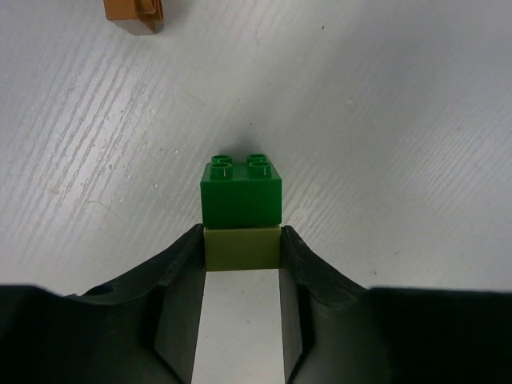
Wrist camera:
Q1. What's the z-distance of the green lego at (240,192) from the camera?
[a] 21.9 centimeters
[b] 12.0 centimeters
[c] 40.0 centimeters
A1. [b] 12.0 centimeters

Q2. fingers to the lime lego at (242,248) how far
A2. 2.3 centimeters.

